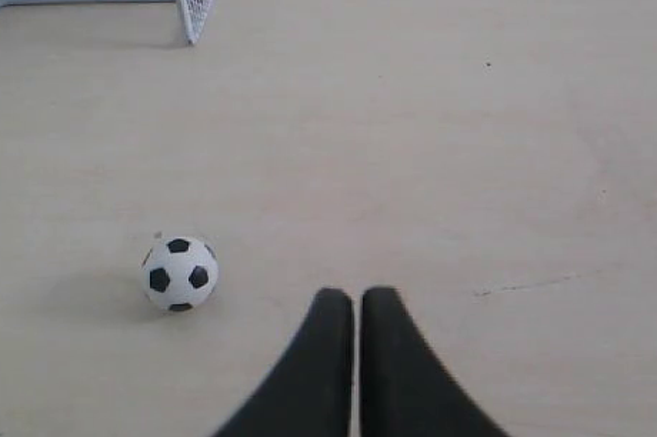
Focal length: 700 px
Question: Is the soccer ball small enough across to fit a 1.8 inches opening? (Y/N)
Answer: Y.

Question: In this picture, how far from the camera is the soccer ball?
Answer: About 12.9 inches.

